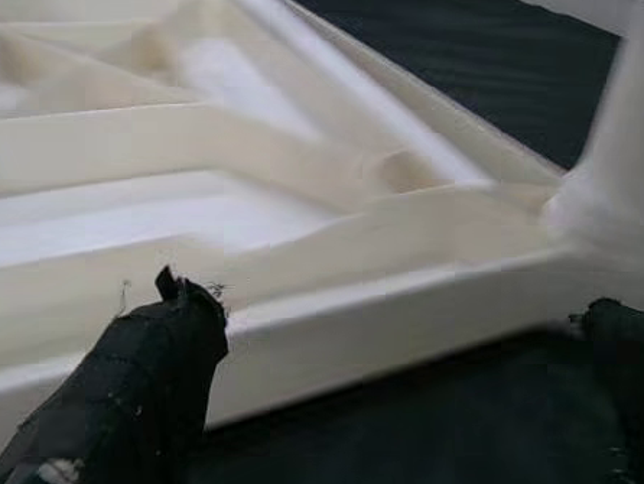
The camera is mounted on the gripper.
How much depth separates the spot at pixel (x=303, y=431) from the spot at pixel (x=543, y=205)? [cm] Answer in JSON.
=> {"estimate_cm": 4.5}
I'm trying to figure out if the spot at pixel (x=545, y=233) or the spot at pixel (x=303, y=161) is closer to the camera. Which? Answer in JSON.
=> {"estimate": "spot at pixel (x=545, y=233)"}
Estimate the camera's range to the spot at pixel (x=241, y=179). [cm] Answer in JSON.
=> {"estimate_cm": 28.1}
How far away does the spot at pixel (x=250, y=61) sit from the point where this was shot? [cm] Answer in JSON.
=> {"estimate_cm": 41.5}
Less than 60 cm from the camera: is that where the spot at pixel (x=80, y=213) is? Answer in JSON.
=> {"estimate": true}
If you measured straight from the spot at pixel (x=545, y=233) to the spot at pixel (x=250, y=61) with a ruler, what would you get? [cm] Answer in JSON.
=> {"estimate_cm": 27.5}
